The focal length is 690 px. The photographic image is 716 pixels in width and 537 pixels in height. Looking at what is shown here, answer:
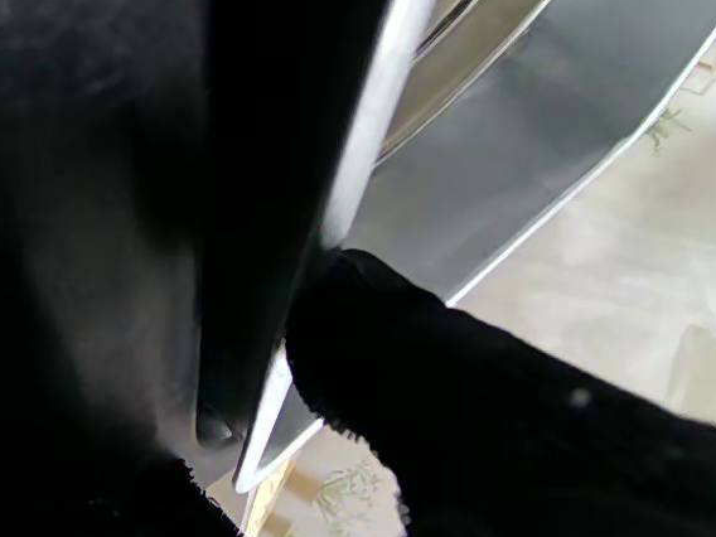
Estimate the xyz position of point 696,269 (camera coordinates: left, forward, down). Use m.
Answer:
(-0.413, 0.991, -0.002)

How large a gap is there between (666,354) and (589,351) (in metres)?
0.083

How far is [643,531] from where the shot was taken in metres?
0.070

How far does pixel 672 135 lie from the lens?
1143 mm

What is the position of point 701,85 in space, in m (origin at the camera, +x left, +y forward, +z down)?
(-0.521, 1.212, -0.291)

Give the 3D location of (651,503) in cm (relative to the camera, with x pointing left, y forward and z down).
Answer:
(-2.6, 7.3, 2.2)

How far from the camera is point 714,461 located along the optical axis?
0.078 metres

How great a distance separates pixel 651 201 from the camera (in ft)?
3.476

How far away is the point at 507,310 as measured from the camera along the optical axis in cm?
94.6

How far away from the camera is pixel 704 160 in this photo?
111.6 centimetres

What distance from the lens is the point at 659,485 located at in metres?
0.075

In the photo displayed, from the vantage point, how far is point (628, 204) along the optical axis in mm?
1055

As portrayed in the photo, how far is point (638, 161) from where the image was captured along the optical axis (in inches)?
43.49
